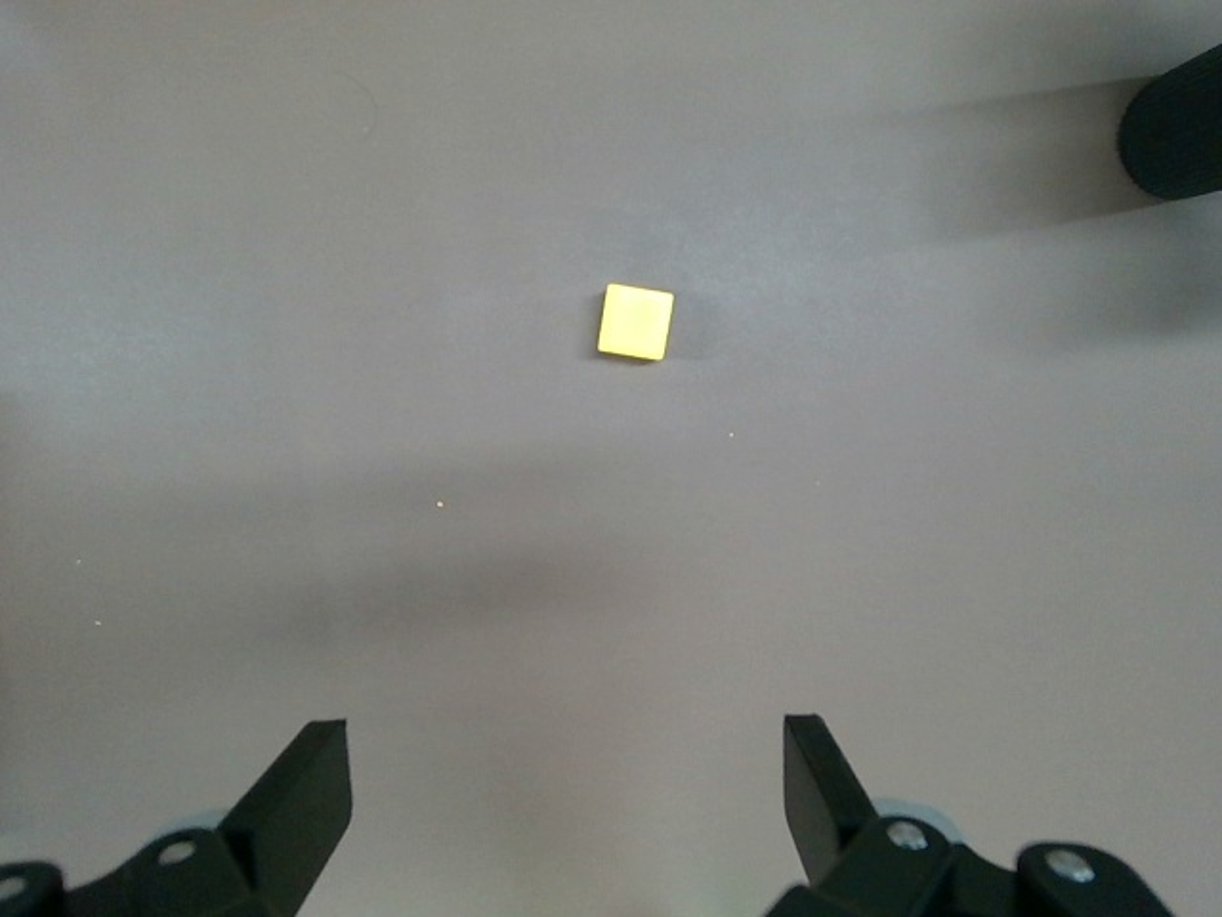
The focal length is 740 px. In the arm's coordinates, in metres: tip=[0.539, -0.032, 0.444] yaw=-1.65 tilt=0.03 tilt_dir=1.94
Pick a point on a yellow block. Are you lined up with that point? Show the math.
Yellow block: at (634, 329)
Spot straight below the gripper: (611, 464)
Error right in the picture ~ 0.020 m
Error up in the picture ~ 0.106 m
Picture right, in the arm's axes = (cos(yaw), sin(yaw)) = (cos(-1.65), sin(-1.65)) = (-0.079, -0.997)
Picture up, in the arm's axes = (-sin(yaw), cos(yaw)) = (0.997, -0.079)
Move = error right * picture right + error up * picture up = 0.020 * (-0.079, -0.997) + 0.106 * (0.997, -0.079) = (0.104, -0.028) m
Goal = tip + move = (0.539, -0.032) + (0.104, -0.028) = (0.643, -0.060) m
Length of the move = sqrt(0.104**2 + (-0.028)**2) = 0.108 m
Lined up (within 0.02 m)? 0.108 >= 0.02, so no
